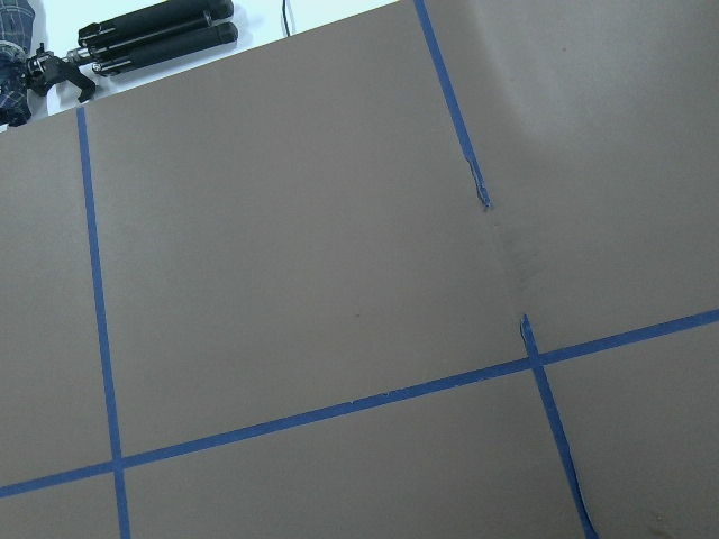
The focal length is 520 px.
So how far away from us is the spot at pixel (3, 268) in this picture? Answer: 56.9 cm
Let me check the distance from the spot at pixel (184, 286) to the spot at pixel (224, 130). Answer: 17.3 cm
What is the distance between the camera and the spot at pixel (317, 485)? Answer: 46.4 cm
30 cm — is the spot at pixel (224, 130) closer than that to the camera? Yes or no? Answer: No
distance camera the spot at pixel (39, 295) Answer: 55.4 cm
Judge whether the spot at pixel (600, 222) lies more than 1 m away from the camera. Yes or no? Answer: No
